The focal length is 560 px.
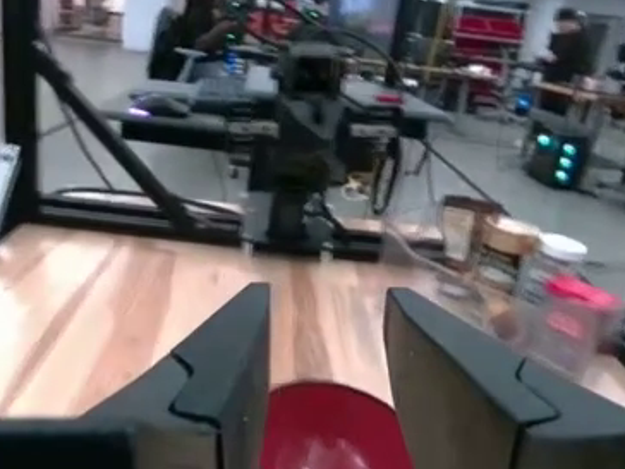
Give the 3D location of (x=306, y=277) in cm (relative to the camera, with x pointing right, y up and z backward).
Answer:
(-0.9, -5.4, -71.0)

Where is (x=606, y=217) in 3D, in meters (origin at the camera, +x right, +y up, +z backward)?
(2.308, 0.138, -4.514)

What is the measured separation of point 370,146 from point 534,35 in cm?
540.8

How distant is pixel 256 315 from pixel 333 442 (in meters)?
0.325

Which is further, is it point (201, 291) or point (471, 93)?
point (471, 93)

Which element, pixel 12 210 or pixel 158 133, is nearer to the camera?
pixel 12 210

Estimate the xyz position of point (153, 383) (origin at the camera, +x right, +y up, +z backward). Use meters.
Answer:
(-0.019, -0.018, -0.065)

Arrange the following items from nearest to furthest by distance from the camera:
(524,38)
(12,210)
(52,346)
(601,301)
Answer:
(52,346), (601,301), (12,210), (524,38)

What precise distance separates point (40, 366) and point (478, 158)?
566.2 centimetres

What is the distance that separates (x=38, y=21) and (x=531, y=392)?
0.737m

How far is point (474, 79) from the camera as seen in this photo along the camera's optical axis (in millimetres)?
5374

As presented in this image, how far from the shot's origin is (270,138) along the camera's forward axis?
57.0 cm

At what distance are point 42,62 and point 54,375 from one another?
1.322 ft

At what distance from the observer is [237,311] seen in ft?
0.296

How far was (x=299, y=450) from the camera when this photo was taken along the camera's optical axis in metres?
0.376

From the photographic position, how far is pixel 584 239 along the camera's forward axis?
12.925ft

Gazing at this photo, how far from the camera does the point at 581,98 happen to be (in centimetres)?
505.0

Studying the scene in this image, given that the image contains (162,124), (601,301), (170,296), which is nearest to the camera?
(601,301)

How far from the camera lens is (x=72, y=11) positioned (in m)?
4.842

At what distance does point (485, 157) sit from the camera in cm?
580.4

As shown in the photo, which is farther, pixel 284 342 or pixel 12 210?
pixel 12 210

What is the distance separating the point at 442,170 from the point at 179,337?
4.746 meters

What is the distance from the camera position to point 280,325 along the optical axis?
59.4 cm
